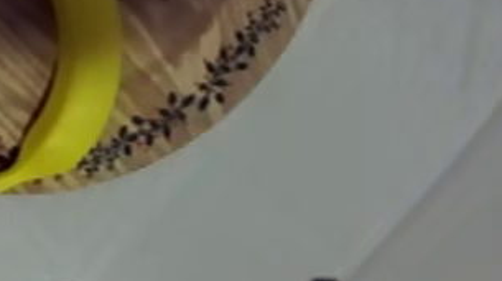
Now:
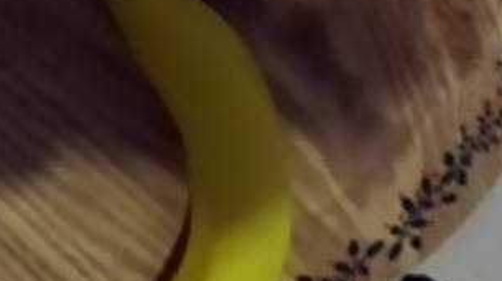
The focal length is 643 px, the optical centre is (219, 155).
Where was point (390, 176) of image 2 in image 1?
[197, 46]
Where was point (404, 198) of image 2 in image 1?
[207, 62]
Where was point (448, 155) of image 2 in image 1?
[239, 33]
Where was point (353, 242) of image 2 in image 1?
[171, 94]
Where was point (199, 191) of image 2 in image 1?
[63, 45]
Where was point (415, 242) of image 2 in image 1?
[219, 98]
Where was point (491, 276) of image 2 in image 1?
[289, 143]
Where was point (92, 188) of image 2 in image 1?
out of view
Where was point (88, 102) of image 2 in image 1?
out of view
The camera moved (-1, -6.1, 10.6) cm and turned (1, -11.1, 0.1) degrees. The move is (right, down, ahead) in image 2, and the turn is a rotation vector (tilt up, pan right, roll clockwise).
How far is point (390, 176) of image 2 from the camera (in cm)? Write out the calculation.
In image 1: (197, 46)
Lens distortion: small
With the camera's turn undone = (197, 46) rotated by (-1, 11.1, -0.1) degrees = (322, 56)
Disparity in y = 56 − 176 = -120 px
Pixels from centre = 56 − 155 = -99 px
Depth = (focal length × move down − pixels from centre × move ahead) ÷ disparity = (643 × (-6.1) − (-99) × 10.6) ÷ (-120) = (-3922.3 − (-1049.4)) ÷ (-120) = -2872.9 ÷ (-120) = 23.9 cm
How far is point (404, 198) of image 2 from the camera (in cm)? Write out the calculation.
In image 1: (207, 62)
Lens distortion: too large to triangulate
Depth ≈ 24.1 cm
